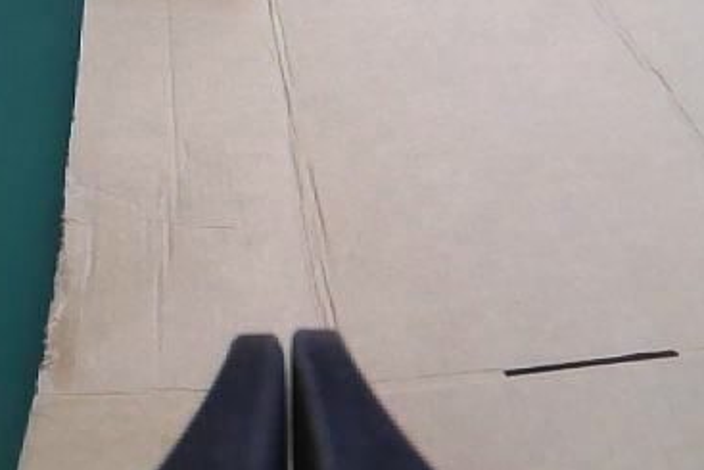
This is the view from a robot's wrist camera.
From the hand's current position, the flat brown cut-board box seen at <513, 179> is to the right.
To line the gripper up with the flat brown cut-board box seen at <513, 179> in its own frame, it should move 9.6 cm right and 7.3 cm down.
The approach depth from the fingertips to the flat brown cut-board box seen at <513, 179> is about 25.0 cm.
